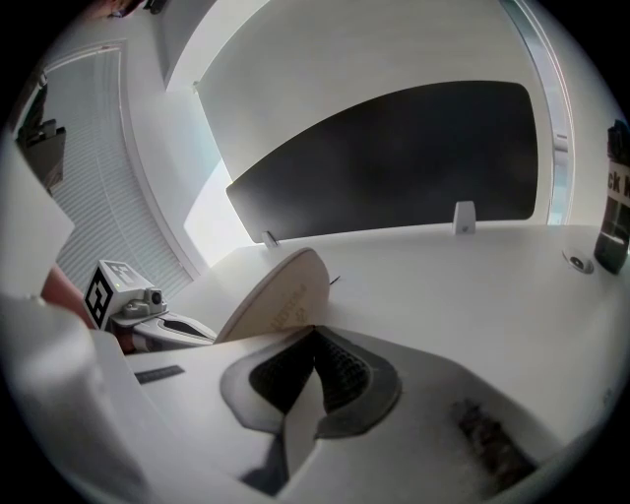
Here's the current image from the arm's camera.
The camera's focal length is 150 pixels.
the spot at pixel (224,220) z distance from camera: 69.0 centimetres
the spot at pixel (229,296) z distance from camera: 33.0 centimetres
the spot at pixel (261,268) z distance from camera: 40.1 centimetres
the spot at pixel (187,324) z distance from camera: 15.6 centimetres
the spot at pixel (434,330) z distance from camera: 11.7 centimetres
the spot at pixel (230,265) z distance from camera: 52.6 centimetres
